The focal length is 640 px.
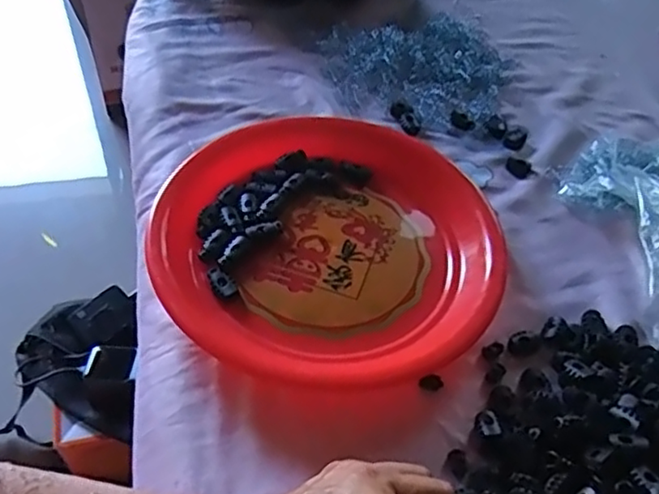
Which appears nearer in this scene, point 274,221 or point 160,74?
point 274,221

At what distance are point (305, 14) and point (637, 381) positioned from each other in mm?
508

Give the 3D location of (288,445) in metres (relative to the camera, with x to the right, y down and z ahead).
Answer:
(-0.025, 0.124, 0.399)

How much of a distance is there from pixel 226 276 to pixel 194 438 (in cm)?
11.8

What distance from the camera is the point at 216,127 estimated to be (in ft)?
1.891

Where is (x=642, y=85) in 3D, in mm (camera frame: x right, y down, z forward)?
(325, -168, 668)

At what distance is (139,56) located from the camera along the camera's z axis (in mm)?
635

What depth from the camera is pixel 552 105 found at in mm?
631

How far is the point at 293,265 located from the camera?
0.480 meters

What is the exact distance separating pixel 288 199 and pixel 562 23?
42.1cm

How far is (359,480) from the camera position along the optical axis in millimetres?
333

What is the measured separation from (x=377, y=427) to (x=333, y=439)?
0.096ft

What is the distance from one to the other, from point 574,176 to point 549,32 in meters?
0.237

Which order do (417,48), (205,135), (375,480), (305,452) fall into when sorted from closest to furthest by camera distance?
(375,480)
(305,452)
(205,135)
(417,48)

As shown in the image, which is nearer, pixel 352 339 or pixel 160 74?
pixel 352 339

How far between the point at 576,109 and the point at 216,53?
361 mm

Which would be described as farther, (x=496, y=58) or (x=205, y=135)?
(x=496, y=58)

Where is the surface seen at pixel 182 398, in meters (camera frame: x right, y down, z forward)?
(-0.095, 0.097, 0.415)

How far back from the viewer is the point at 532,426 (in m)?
0.401

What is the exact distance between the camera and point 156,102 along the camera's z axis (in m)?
0.587

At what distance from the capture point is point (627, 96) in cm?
65.2

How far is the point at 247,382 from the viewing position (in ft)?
1.378

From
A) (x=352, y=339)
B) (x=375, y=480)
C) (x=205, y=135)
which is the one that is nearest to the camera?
(x=375, y=480)
